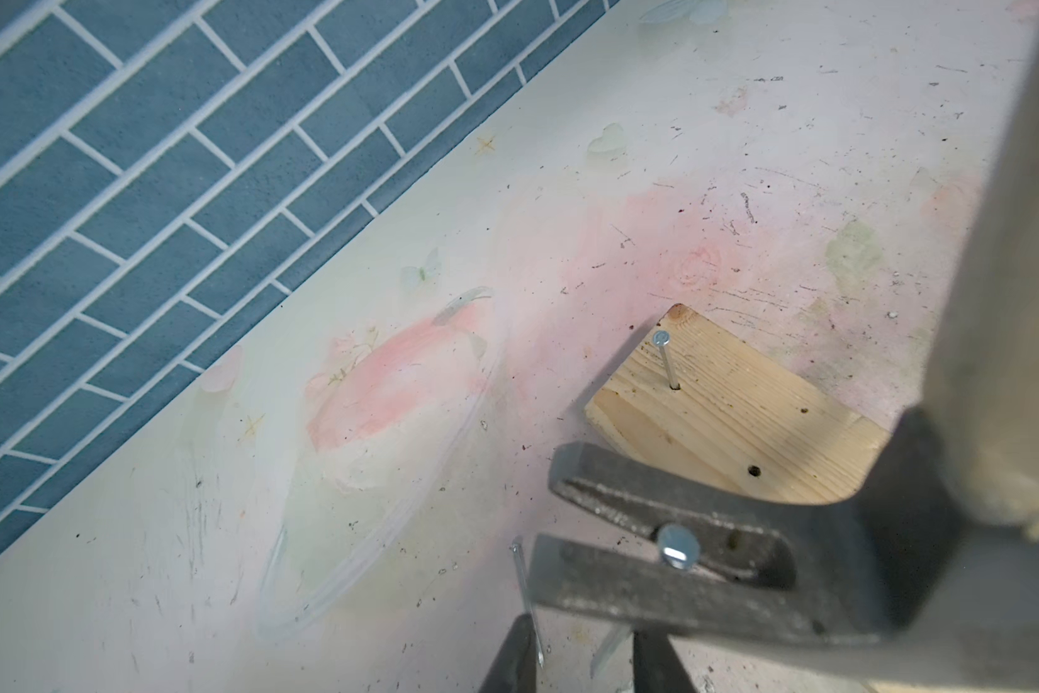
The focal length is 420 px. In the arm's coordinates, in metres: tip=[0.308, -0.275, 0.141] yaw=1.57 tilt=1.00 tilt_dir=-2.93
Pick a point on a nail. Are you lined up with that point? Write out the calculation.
Nail: at (662, 338)
Going straight down, the gripper lands at: (583, 619)
Gap right in the picture ≈ 0.016 m
Gap up in the picture ≈ 0.121 m
Picture right, in the arm's axes = (cos(yaw), sin(yaw)) = (cos(1.57), sin(1.57)) = (0.001, 1.000)
Picture up, in the arm's axes = (-sin(yaw), cos(yaw)) = (-1.000, 0.001)
Move = gap right × picture right + gap up × picture up = 0.016 × (0.001, 1.000) + 0.121 × (-1.000, 0.001) = (-0.121, 0.016) m
New position = tip + move = (0.308, -0.275) + (-0.121, 0.016) = (0.187, -0.259) m
Distance to move = √((-0.121)² + 0.016²) = 0.122 m
Lined up (within 0.02 m)? 0.122 ≥ 0.02, so no
